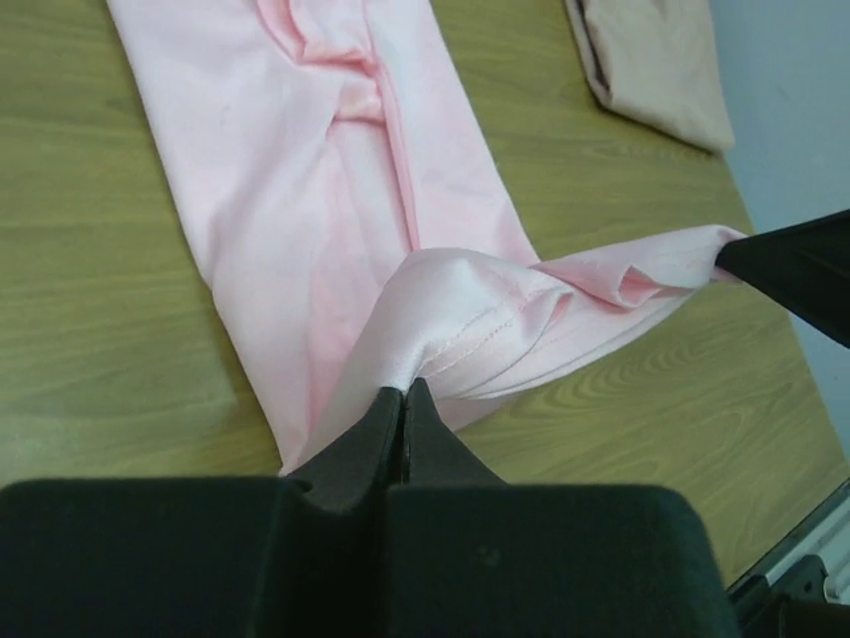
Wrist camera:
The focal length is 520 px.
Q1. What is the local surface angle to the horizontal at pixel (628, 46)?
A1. About 2 degrees.

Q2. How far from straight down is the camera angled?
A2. About 37 degrees.

